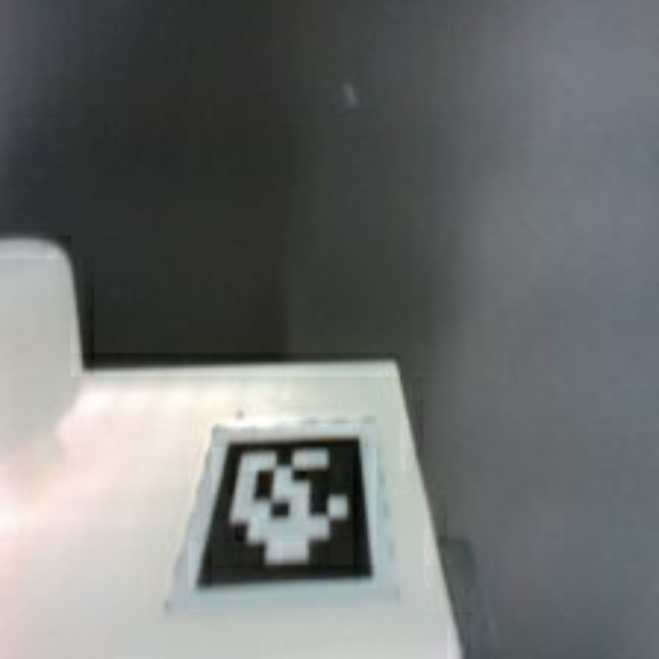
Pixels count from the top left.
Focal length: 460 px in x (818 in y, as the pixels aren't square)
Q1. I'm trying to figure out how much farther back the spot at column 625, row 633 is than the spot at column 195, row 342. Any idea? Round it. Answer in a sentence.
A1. The difference in camera distance, the spot at column 625, row 633 minus the spot at column 195, row 342, is 3cm.

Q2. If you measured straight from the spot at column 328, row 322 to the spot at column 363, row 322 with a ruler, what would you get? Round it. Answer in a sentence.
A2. The distance from the spot at column 328, row 322 to the spot at column 363, row 322 is 1cm.

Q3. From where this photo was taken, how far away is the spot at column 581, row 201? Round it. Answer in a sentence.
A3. The camera sees the spot at column 581, row 201 at a depth of 12cm.

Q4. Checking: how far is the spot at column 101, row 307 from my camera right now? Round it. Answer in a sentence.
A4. The depth of the spot at column 101, row 307 is 11cm.

